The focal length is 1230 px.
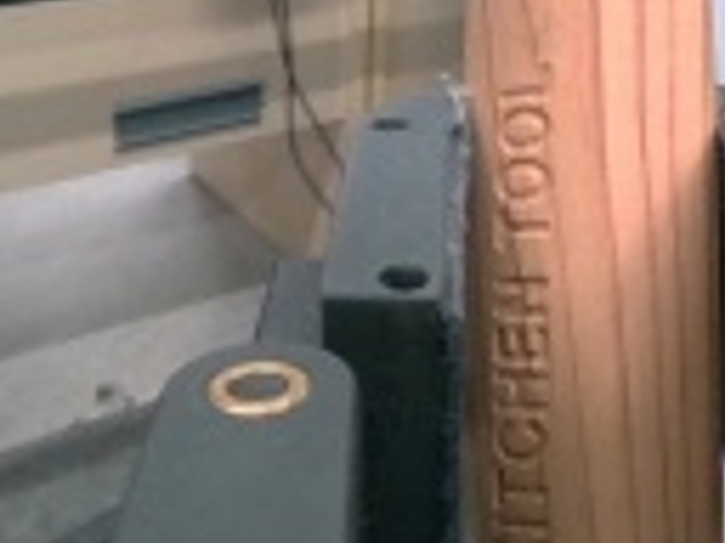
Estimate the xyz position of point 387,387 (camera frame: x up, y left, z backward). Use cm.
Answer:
(-0.7, -0.2, -7.8)

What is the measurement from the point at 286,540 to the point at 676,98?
0.161 ft

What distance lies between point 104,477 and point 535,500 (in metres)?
1.734

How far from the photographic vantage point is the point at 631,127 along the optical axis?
91 mm

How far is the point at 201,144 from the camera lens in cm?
183.4

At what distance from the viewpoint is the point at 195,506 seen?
6.2cm

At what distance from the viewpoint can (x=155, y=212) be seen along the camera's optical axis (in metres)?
2.439

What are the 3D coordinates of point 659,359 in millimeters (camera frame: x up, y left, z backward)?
(-6, -22, -92)

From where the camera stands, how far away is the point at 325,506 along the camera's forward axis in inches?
2.44

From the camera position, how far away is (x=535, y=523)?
0.094 meters

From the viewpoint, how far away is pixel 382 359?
0.255 ft

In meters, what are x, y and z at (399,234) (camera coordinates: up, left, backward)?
(0.003, -0.003, -0.083)

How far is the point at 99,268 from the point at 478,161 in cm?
220.7

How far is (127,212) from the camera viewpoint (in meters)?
2.435

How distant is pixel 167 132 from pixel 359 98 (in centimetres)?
32.1

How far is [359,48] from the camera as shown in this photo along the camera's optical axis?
1898 mm

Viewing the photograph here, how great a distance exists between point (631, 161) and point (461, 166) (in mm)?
13
